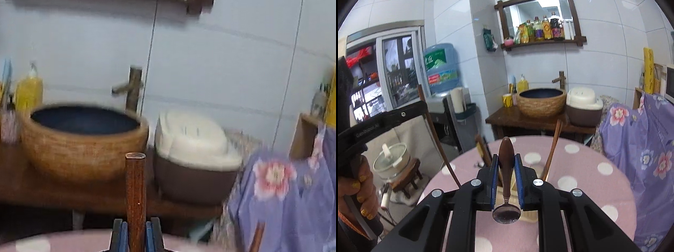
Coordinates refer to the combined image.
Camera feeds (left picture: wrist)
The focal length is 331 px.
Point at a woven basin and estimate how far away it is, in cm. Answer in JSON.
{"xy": [83, 144], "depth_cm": 81.5}
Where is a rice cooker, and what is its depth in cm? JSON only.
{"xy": [196, 161], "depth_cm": 79.5}
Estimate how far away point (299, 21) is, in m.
1.177
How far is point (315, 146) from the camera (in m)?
1.110
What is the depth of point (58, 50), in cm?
114.2
